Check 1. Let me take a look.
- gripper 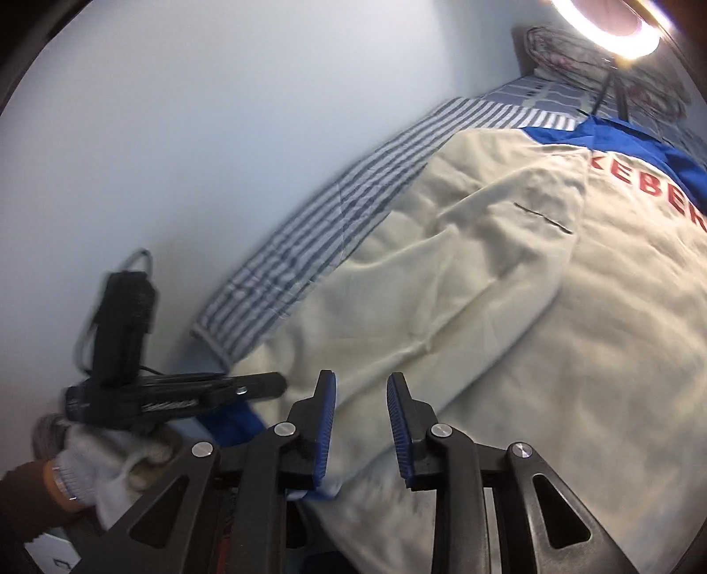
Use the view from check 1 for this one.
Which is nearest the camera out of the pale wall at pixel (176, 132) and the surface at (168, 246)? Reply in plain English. The pale wall at pixel (176, 132), I think.
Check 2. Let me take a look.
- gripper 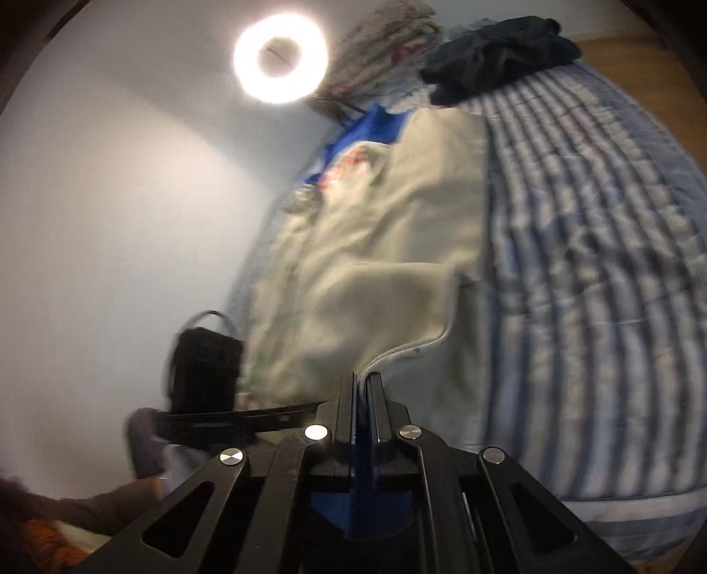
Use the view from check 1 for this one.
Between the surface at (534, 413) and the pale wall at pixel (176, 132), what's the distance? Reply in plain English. Straight line: 47.1 centimeters.
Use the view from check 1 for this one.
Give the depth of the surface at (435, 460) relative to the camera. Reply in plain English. Roughly 6.4 centimeters from the viewpoint.
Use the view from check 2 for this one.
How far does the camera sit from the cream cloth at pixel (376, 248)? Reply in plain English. I'd estimate 31.4 centimeters.
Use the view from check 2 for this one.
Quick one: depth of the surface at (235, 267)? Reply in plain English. Maybe 88.0 centimeters.
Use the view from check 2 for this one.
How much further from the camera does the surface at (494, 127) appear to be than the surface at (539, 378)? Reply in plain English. It's 13.8 centimeters deeper.
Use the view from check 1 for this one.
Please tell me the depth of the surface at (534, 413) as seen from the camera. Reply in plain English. 12.6 centimeters, roughly.
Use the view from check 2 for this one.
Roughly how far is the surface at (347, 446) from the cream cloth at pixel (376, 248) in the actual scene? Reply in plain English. ~26.5 centimeters
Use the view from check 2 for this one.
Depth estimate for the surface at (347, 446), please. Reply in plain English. It's about 7.2 centimeters away.
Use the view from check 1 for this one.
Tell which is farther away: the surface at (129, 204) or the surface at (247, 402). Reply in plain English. That would be the surface at (129, 204).
